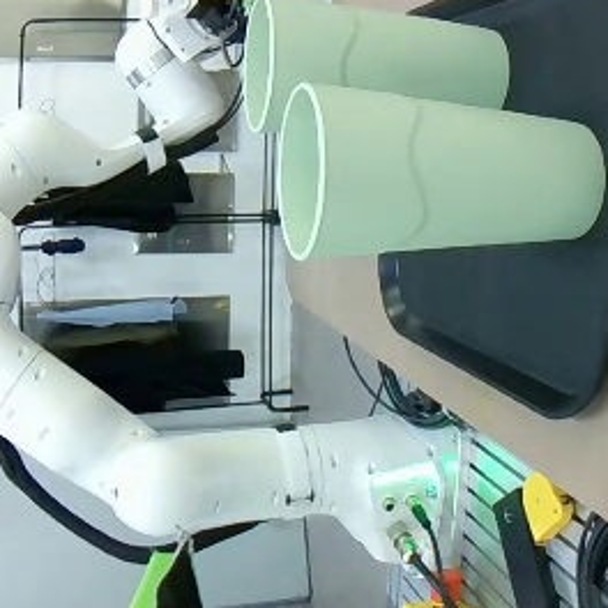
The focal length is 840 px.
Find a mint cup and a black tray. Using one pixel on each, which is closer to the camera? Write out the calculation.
Mint cup: pixel (300, 38), depth ~ 45.2 cm
Black tray: pixel (521, 314), depth ~ 52.2 cm
Depths: 45.2 < 52.2
Closer: mint cup
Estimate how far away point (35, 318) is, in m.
3.803
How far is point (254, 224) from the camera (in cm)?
413.8
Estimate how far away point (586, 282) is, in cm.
45.2
